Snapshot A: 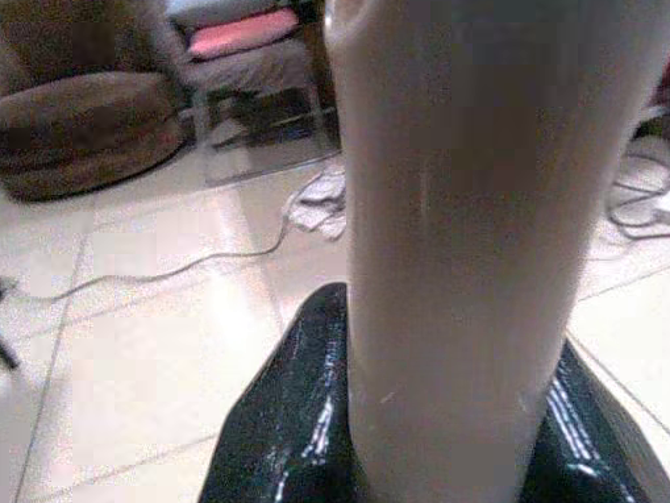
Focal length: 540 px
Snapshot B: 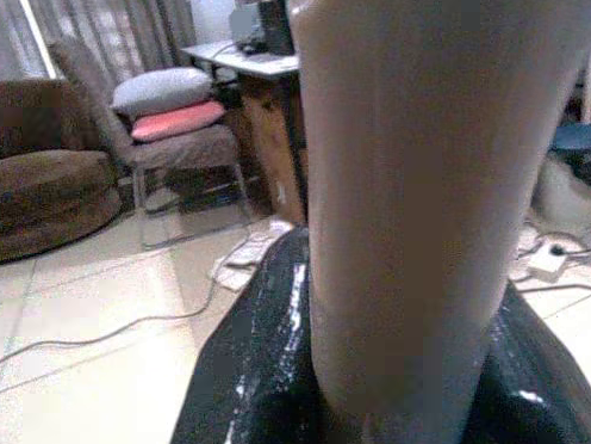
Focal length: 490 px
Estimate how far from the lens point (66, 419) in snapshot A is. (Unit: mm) Roughly 1051mm.
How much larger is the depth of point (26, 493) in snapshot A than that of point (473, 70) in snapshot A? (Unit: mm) Roughly 885mm farther from the camera.
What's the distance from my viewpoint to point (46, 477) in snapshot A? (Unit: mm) The camera is 954mm from point (46, 477) in snapshot A.
